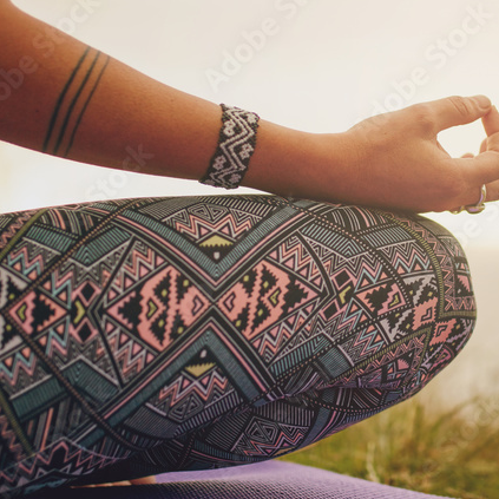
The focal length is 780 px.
Estimate the camera's range to the black and white bracelet at x=232, y=149.
Answer:
around 0.456 meters
Does the spot at pixel x=346, y=401 appear closer to the camera than the spot at pixel x=7, y=238 in this picture? (yes/no)
Answer:
no
Report the depth value at the spot at pixel x=10, y=383.
Answer:
around 0.400 meters
